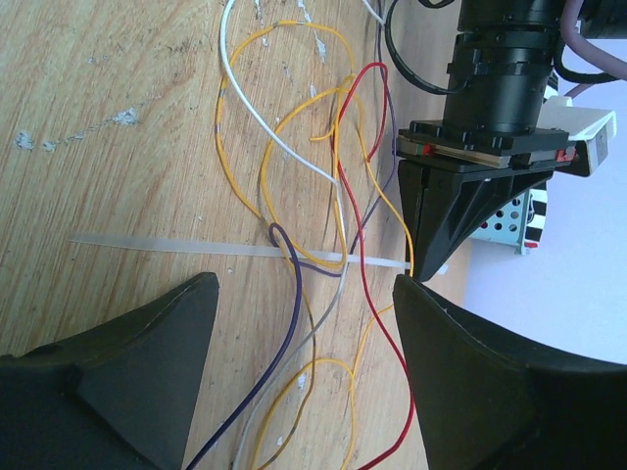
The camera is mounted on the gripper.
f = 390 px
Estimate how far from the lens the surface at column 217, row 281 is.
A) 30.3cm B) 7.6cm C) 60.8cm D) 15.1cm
D
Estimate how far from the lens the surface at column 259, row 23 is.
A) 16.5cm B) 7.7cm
A
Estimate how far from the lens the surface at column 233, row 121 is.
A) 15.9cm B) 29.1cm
A
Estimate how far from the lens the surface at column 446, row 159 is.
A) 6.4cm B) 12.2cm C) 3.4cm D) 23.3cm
D
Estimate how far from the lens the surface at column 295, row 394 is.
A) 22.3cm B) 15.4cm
A
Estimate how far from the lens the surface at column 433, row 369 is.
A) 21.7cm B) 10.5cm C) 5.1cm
B
